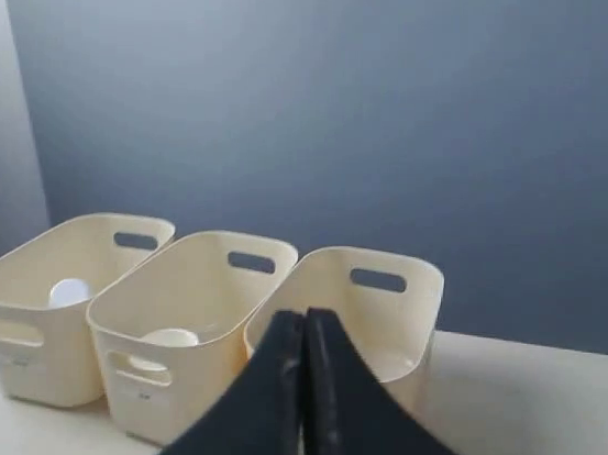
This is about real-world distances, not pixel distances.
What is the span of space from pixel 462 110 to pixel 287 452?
2.927 ft

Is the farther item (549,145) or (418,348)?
(549,145)

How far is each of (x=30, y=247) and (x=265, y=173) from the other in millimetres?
441

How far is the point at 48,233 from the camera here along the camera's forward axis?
2.459 feet

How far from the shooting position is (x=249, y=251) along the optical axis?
2.438 feet

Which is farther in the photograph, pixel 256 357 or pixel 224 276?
pixel 224 276

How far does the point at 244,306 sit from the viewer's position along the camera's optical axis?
77.8 cm

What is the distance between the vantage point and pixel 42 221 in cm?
124.1

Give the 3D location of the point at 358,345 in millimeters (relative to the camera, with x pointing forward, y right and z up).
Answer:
(737, 74, -159)

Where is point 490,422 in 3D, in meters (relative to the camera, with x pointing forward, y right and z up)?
(0.622, 0.210, -0.218)

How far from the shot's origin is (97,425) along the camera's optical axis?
63.7 cm

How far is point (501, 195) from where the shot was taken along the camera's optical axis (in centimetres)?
93.0

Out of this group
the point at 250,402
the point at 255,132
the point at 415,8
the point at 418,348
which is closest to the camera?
the point at 250,402

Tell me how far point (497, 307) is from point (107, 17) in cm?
89.4

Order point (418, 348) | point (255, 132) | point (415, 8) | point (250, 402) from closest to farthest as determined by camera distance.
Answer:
point (250, 402), point (418, 348), point (415, 8), point (255, 132)

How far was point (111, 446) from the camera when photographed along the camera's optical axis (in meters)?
0.61

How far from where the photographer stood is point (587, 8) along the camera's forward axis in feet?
2.58

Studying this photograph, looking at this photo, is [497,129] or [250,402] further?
[497,129]

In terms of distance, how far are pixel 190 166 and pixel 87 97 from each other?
0.24m

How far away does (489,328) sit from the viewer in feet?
3.39

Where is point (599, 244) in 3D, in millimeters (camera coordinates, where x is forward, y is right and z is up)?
(921, 499, -28)

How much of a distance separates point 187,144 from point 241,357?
599 millimetres

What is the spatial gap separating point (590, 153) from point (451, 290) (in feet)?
1.11
